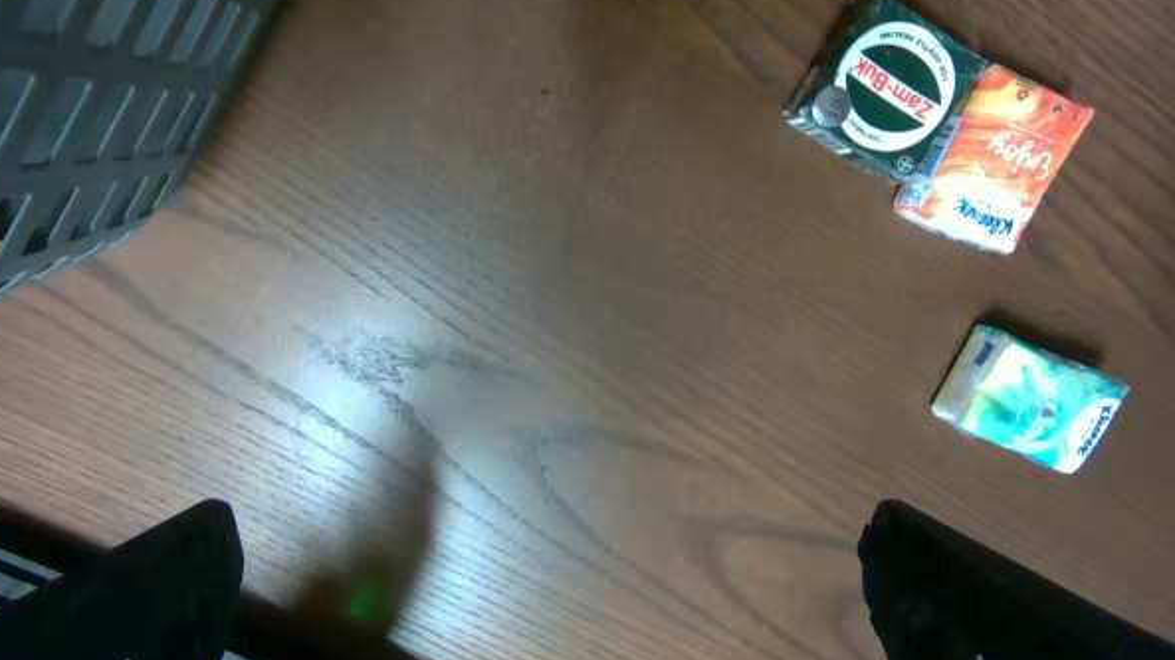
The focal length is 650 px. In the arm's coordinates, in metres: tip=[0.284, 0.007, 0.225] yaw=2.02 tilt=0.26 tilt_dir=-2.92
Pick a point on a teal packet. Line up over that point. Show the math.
Teal packet: pixel (1023, 399)
Where the gripper would land: (515, 284)
Offset right in the image ≈ 0.252 m
Offset up in the image ≈ -0.050 m
Image right, in the arm's axes = (cos(yaw), sin(yaw)) = (cos(2.02), sin(2.02)) = (-0.434, 0.901)
Image up, in the arm's axes = (-sin(yaw), cos(yaw)) = (-0.901, -0.434)
Move = offset right * image right + offset up * image up = 0.252 * (-0.434, 0.901) + (-0.050) * (-0.901, -0.434) = (-0.064, 0.249) m
New position = tip + move = (0.284, 0.007) + (-0.064, 0.249) = (0.220, 0.256) m
Distance to move = sqrt((-0.064)^2 + 0.249^2) = 0.257 m
Lined up before moving (within 0.02 m)? 0.257 >= 0.02, so no
